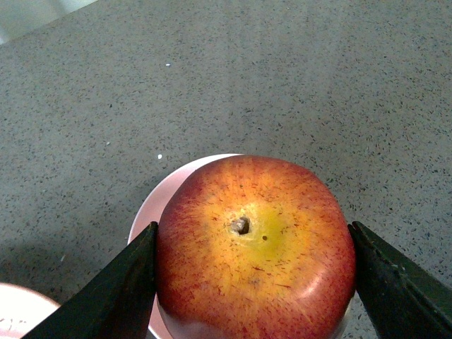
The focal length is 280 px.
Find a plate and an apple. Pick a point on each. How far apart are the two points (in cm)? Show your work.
Plate: pixel (24, 307), depth ≈ 17.0 cm
Apple: pixel (256, 250), depth ≈ 8.0 cm
Offset across the image ≈ 14.4 cm
Depth offset = 17.0 − 8.0 = 9.0 cm
Total distance = √(offset across the image² + depth offset²) = √(14.4² + 9.0²) = 17.0 cm
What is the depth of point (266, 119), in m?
0.256
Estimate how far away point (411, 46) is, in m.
0.295
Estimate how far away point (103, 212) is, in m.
0.220
